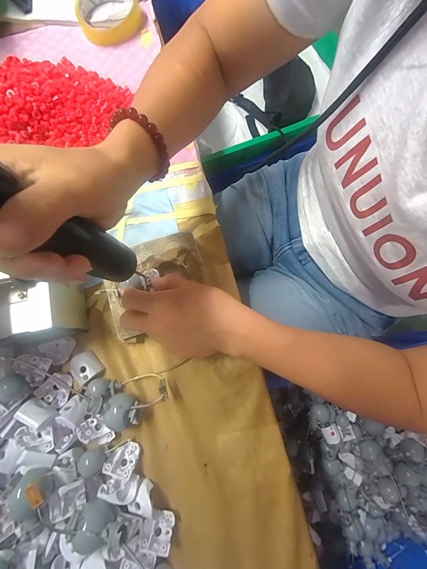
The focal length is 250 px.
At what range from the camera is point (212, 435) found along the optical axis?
286 millimetres

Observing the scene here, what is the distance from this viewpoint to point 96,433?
0.279 m

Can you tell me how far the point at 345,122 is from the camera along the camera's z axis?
7.74 inches

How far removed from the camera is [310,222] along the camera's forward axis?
0.335 m

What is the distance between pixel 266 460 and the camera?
284 millimetres

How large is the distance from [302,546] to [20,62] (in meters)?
0.738

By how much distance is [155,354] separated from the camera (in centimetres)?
29.9

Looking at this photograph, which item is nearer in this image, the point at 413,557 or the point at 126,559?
the point at 126,559

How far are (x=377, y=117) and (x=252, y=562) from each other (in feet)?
1.392

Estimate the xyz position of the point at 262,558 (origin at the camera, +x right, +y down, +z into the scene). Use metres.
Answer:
(0.052, 0.288, 0.267)

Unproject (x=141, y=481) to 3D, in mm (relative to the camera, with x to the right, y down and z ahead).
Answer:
(-76, 208, 268)

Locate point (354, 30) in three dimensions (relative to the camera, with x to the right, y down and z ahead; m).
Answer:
(0.090, -0.163, 0.163)

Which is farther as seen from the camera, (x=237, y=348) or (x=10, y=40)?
(x=10, y=40)

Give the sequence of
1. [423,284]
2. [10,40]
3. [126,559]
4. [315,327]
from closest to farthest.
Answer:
[423,284] < [126,559] < [315,327] < [10,40]

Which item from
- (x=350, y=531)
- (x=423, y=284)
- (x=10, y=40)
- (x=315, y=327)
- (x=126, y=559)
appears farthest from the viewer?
(x=350, y=531)

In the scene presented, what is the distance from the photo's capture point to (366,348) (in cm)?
25.5

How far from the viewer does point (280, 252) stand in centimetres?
39.2

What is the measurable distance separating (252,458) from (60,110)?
19.50 inches

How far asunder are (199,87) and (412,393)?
32.8cm

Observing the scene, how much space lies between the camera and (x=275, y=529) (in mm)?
269

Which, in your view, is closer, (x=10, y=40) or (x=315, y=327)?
(x=315, y=327)

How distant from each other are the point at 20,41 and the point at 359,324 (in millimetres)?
687

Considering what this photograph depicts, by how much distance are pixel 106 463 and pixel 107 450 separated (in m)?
0.012
